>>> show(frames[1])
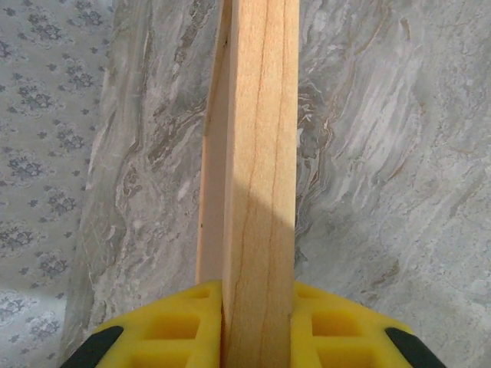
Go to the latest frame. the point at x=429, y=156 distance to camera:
26.7 cm.
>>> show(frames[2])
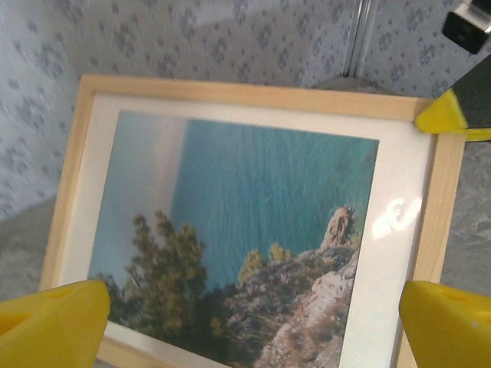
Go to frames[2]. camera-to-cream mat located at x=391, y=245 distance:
26.2 cm.
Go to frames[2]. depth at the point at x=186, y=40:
54.9 cm.
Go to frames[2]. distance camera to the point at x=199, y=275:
31.0 cm.
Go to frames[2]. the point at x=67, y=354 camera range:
7.5 cm.
